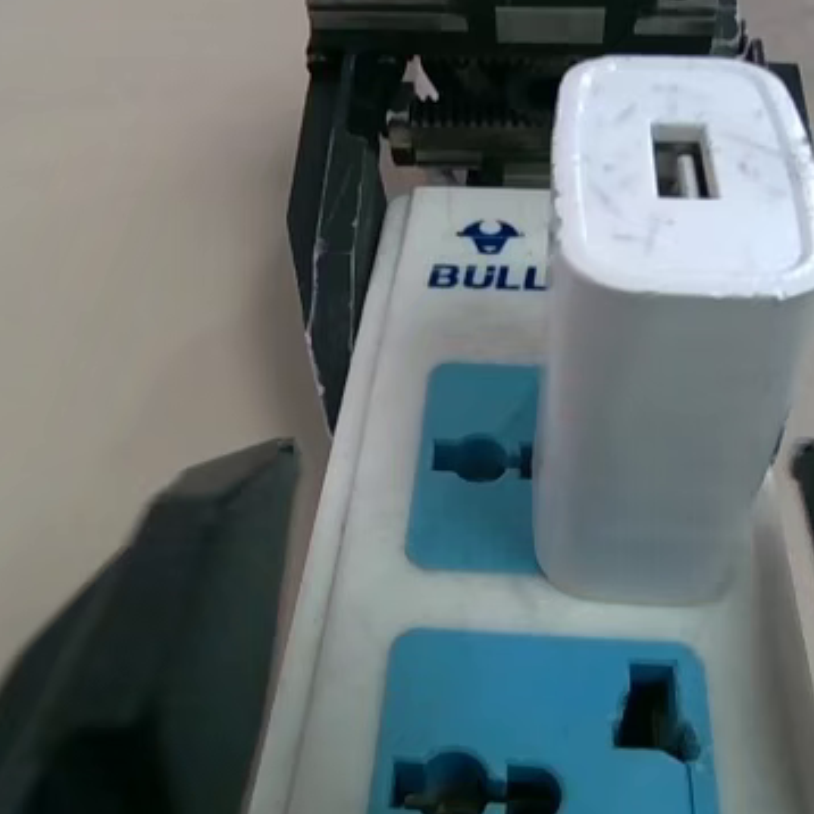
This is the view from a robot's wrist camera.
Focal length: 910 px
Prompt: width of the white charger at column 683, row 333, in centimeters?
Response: 2.1 centimetres

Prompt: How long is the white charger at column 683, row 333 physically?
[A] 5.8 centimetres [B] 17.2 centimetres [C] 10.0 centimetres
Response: A

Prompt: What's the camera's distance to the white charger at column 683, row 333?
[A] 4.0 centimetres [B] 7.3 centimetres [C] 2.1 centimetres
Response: B

